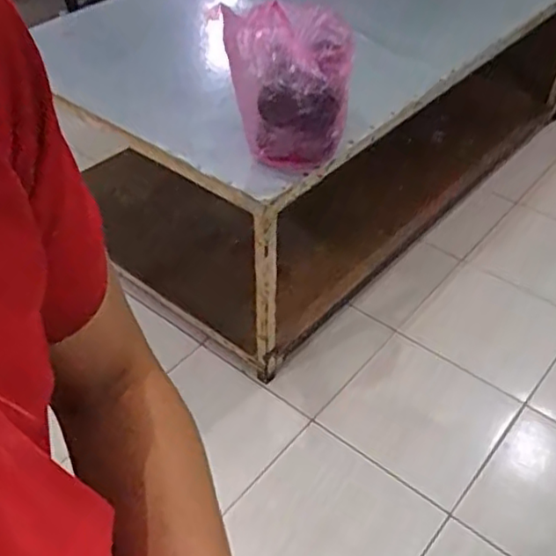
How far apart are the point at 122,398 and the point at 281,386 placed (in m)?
1.392

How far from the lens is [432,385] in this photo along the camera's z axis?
183.5cm

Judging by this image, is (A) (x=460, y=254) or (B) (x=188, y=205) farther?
(A) (x=460, y=254)

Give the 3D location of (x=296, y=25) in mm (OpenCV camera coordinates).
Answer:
(41, -579, 1502)

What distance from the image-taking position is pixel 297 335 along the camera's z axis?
2040 millimetres

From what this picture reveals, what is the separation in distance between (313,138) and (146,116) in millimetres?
742

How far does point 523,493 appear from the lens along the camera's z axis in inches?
62.36

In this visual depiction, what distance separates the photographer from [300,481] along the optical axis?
1625 millimetres

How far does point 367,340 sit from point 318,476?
462mm

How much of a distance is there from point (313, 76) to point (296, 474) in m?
0.952

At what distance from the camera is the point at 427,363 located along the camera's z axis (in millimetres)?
1883

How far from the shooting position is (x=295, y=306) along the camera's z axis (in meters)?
2.055

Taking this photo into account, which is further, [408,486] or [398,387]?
[398,387]

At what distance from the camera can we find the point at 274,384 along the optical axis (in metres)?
1.788

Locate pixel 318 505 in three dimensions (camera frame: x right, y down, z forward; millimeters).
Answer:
(98, 559, 1589)

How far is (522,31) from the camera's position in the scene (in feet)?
6.429

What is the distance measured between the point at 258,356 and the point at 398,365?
1.396 ft

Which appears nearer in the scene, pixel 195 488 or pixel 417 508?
pixel 195 488

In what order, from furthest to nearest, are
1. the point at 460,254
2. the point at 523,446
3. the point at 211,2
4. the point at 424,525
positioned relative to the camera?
the point at 460,254 > the point at 211,2 > the point at 523,446 > the point at 424,525

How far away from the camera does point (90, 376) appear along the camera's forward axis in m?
0.396

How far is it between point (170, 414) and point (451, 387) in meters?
1.521

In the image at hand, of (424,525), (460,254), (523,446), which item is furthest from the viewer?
(460,254)

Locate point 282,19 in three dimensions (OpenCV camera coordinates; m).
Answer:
(0.010, -0.567, 1.439)
